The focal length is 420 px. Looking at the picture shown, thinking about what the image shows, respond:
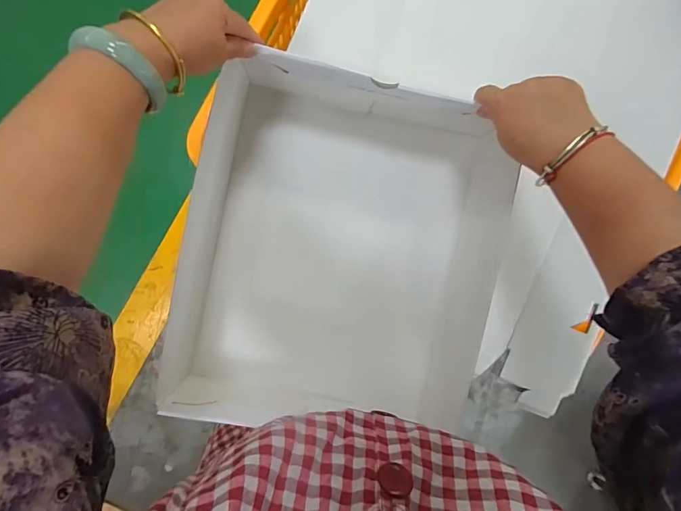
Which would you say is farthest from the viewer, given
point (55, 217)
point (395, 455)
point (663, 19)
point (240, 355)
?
point (663, 19)

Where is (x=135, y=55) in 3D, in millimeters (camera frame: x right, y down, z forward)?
(-145, -141, 290)

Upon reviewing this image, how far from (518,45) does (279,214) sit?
415mm

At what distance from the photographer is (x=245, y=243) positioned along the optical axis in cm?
51.1

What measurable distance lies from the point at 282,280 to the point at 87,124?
30.5 cm

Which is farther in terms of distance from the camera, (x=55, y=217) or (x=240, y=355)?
(x=240, y=355)

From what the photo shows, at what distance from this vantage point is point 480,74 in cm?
61.0

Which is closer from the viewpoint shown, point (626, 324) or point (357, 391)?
point (626, 324)

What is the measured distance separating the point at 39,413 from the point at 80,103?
17.7cm

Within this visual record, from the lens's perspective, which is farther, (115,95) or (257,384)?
(257,384)

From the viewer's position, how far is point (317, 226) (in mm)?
527

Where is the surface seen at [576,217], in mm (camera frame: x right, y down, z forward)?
(189, -31, 340)

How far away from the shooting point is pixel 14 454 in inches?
6.88

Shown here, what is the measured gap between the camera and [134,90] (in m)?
0.281

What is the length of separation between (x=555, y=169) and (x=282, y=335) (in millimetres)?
351

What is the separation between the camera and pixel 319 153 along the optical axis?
0.508 metres

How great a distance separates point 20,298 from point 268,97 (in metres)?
0.369

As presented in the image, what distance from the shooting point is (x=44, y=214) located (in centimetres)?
24.4

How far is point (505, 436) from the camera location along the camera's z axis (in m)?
1.381

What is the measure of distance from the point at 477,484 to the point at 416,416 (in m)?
0.241

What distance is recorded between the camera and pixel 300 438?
10.92 inches

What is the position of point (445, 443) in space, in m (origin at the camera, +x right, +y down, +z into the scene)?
(0.080, 0.143, 0.320)

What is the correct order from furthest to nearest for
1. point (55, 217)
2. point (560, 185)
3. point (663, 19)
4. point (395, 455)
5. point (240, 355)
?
point (663, 19) → point (240, 355) → point (560, 185) → point (395, 455) → point (55, 217)
